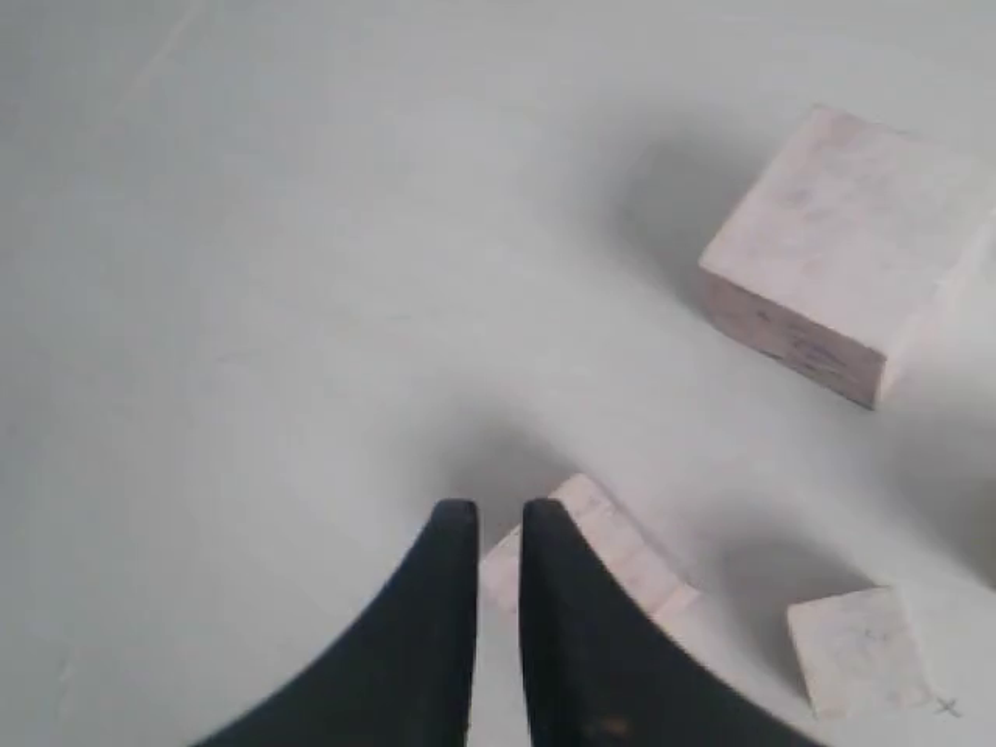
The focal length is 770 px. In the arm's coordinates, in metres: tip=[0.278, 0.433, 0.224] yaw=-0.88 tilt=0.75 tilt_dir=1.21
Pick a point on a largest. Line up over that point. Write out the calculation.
Largest: at (848, 273)
Going straight down, the gripper lands at: (716, 559)
Error right in the image: about 0.061 m
Error up in the image: about 0.101 m
Image right, in the arm's axes = (cos(yaw), sin(yaw)) = (cos(-0.88), sin(-0.88)) = (0.637, -0.771)
Image up, in the arm's axes = (-sin(yaw), cos(yaw)) = (0.771, 0.637)
Move = error right * image right + error up * image up = 0.061 * (0.637, -0.771) + 0.101 * (0.771, 0.637) = (0.117, 0.017) m
New position = tip + move = (0.278, 0.433) + (0.117, 0.017) = (0.395, 0.450) m
Length of the move = sqrt(0.117^2 + 0.017^2) = 0.118 m
Already lined up (within 0.02 m)? 0.118 >= 0.02, so no
